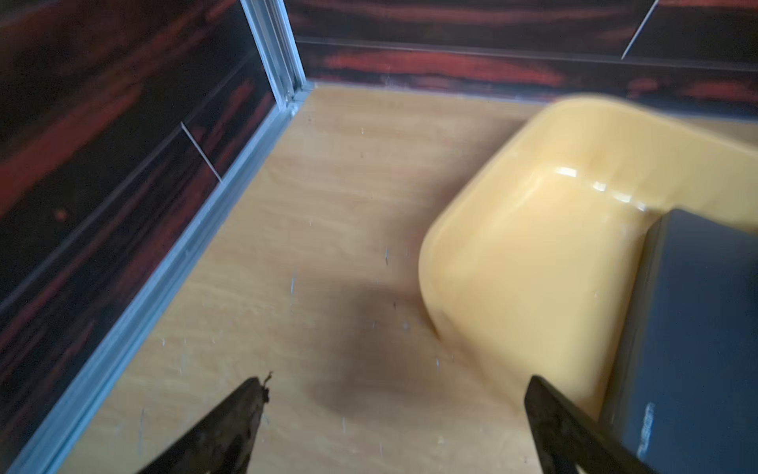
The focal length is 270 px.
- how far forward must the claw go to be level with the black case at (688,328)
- ~2.5 in
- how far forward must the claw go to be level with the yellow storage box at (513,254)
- ~5.2 in
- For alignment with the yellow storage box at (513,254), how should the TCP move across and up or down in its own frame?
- right by 4.1 in; down by 0.9 in
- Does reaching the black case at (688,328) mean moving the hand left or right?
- right
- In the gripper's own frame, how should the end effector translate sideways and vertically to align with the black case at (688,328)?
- right by 7.5 in; down by 1.4 in
